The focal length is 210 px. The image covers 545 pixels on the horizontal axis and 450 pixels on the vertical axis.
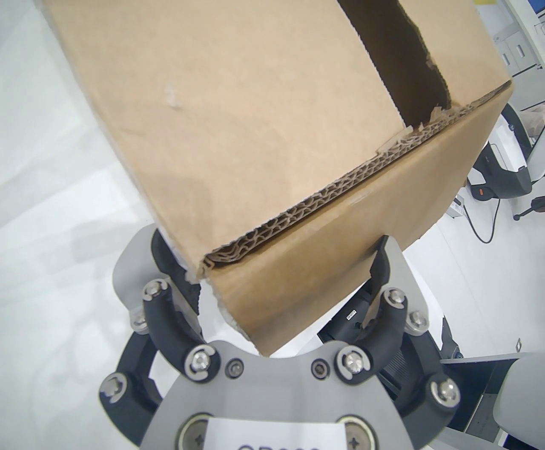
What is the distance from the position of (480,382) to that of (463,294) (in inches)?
47.41

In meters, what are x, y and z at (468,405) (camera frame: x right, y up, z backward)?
(0.448, -0.424, -0.414)

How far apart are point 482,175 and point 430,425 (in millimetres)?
1991

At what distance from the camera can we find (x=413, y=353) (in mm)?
73

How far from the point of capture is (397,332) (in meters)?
0.070

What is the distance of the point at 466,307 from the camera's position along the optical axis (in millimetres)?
1345

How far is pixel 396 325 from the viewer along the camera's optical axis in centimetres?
7.2

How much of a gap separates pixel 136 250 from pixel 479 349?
2.179 meters

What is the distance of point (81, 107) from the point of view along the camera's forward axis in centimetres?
17.5

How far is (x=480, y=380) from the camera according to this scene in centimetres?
44.1

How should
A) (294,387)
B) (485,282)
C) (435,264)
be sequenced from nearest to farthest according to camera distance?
(294,387) < (435,264) < (485,282)

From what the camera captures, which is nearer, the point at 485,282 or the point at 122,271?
the point at 122,271

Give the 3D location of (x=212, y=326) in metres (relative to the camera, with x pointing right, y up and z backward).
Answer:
(-0.065, -0.101, -0.201)

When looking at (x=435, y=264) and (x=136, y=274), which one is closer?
(x=136, y=274)

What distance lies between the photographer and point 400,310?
0.254 ft

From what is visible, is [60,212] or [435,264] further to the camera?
[435,264]

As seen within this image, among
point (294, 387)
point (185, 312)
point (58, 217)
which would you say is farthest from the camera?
point (58, 217)

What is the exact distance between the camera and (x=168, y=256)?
92 millimetres

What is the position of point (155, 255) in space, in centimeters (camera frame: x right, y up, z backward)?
(-5.2, -1.3, -8.5)

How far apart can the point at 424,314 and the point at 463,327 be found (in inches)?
73.35

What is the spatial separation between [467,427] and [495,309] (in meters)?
1.768

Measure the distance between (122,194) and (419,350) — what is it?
239 mm

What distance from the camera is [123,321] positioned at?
0.176 meters
